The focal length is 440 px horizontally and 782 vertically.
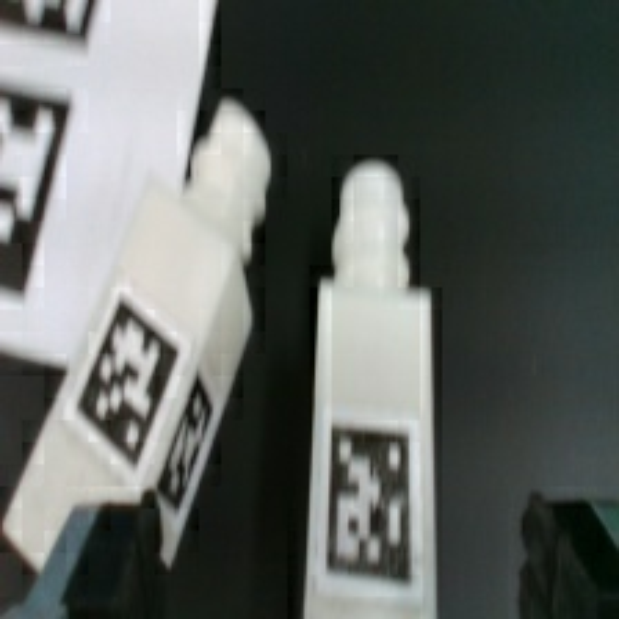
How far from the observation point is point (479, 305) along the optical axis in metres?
0.14

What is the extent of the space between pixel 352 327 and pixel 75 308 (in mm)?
95

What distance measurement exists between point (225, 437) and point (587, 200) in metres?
0.13

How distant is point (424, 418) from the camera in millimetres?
108

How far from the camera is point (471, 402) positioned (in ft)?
0.45

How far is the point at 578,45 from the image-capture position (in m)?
0.16

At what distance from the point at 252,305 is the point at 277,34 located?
0.06 metres

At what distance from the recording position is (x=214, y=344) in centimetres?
12.0

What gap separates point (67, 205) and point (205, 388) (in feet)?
0.23

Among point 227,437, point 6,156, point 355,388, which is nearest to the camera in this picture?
point 355,388

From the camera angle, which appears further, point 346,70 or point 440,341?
point 346,70

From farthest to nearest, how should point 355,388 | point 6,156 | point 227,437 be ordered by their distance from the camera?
1. point 6,156
2. point 227,437
3. point 355,388

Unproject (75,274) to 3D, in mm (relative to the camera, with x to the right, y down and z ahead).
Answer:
(-80, -6, 148)

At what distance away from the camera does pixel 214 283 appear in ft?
0.38

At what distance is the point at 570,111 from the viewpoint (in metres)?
0.16

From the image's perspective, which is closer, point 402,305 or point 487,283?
point 402,305

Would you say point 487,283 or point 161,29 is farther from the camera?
point 161,29

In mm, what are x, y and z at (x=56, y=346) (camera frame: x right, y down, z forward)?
(-84, 8, 143)

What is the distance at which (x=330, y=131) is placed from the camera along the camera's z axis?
15.9cm

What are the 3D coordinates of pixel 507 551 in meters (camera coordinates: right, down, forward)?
(0.057, 0.041, 0.130)

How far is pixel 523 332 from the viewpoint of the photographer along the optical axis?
142 millimetres

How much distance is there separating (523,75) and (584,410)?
71mm

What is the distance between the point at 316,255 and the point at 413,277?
0.03 metres
